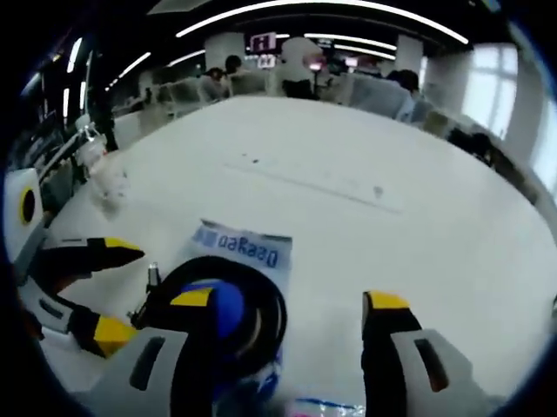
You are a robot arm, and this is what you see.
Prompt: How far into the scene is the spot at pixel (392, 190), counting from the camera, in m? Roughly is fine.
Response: The depth is 0.25 m.

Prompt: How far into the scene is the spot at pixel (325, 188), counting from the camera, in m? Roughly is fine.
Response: The depth is 0.25 m.

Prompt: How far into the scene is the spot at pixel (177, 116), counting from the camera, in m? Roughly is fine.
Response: The depth is 1.67 m.

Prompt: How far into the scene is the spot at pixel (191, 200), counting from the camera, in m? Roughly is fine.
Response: The depth is 0.23 m.

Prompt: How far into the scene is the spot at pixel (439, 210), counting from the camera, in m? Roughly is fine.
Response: The depth is 0.22 m.

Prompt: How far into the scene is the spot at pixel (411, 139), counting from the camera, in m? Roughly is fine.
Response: The depth is 0.44 m.

